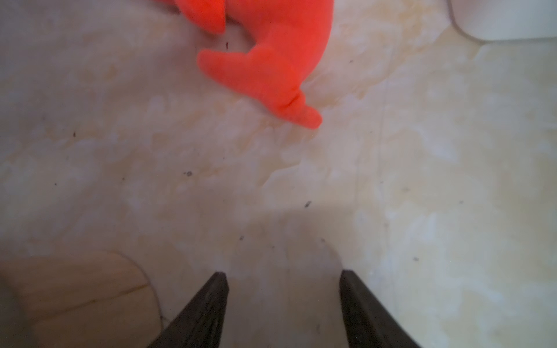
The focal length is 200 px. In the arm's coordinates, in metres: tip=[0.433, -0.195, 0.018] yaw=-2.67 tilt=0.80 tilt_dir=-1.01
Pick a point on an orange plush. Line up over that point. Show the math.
Orange plush: pixel (289, 25)
Going straight down, the gripper lands at: (283, 279)
Offset right in the image ≈ 0.008 m
Offset up in the image ≈ 0.115 m
Image right, in the arm's axes = (cos(yaw), sin(yaw)) = (cos(-2.67), sin(-2.67)) = (-0.891, -0.454)
Image up, in the arm's axes = (-sin(yaw), cos(yaw)) = (0.454, -0.891)
Move = offset right × image right + offset up × image up = 0.008 × (-0.891, -0.454) + 0.115 × (0.454, -0.891) = (0.045, -0.106) m
New position = tip + move = (0.433, -0.195) + (0.045, -0.106) = (0.478, -0.301) m
Distance to move = √(0.045² + (-0.106)²) = 0.115 m
Lined up to begin with (within 0.02 m)? 0.115 ≥ 0.02, so no
